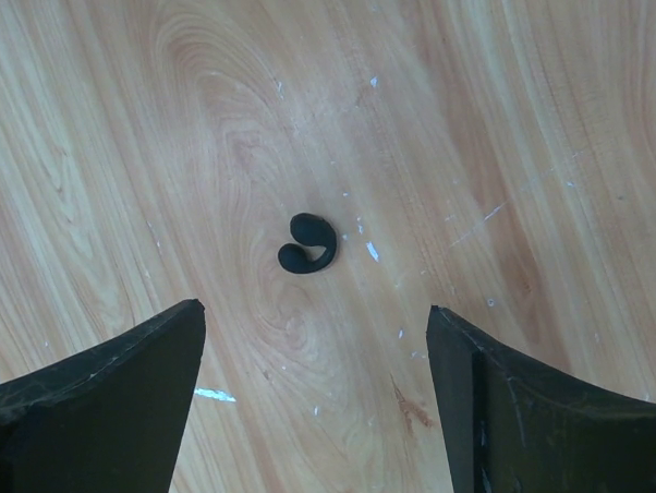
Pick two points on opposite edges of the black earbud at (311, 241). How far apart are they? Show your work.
True size ~ 2.6 cm
Edge pixels: (299, 273), (320, 218)
Apparent size = sqrt((320 - 299)**2 + (273 - 218)**2) = 59 px
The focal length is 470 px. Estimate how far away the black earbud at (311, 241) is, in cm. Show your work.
Distance from the camera = focal length * true size / apparent size = 470 * 2.6 / 59 = 20.7 cm
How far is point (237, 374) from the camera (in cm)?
22.1
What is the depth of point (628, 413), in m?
0.06
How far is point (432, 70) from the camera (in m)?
0.19
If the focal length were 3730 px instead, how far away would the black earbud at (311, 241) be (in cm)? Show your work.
Distance from the camera = focal length * true size / apparent size = 3730 * 2.6 / 59 = 164.4 cm
